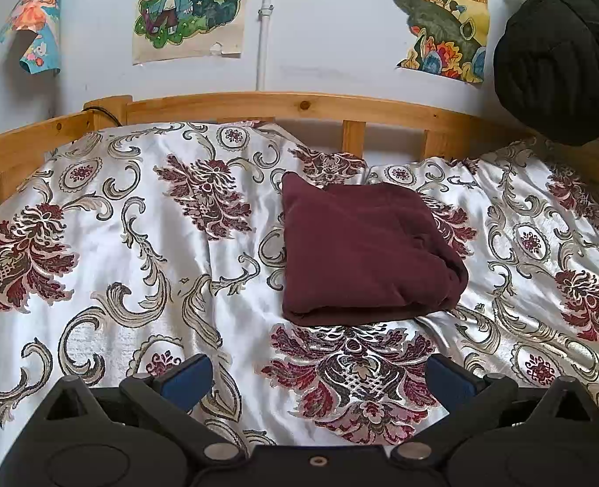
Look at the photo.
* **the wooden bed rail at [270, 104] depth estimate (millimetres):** 638
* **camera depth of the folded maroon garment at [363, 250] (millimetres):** 340
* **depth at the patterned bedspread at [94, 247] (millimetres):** 303
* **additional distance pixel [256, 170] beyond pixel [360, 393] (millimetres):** 327
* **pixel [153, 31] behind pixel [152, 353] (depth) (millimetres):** 347
